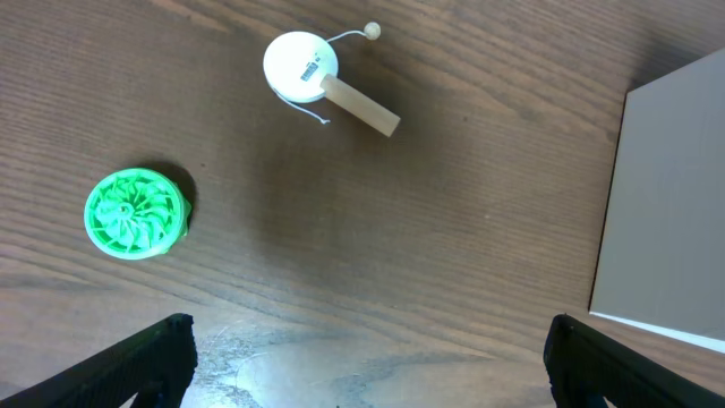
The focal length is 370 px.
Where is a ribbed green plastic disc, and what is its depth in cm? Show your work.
Position in the image: (137, 205)
Endpoints: (101, 249), (169, 181)
Size in pixels = √((169 − 101)² + (249 − 181)²) = 96 px
Actual size ≈ 5.2 cm
Depth = focal length × actual size ÷ size in pixels = 370 × 5.2 ÷ 96 = 20.0 cm
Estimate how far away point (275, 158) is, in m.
0.246
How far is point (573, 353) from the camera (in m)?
0.079
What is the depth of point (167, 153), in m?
0.234
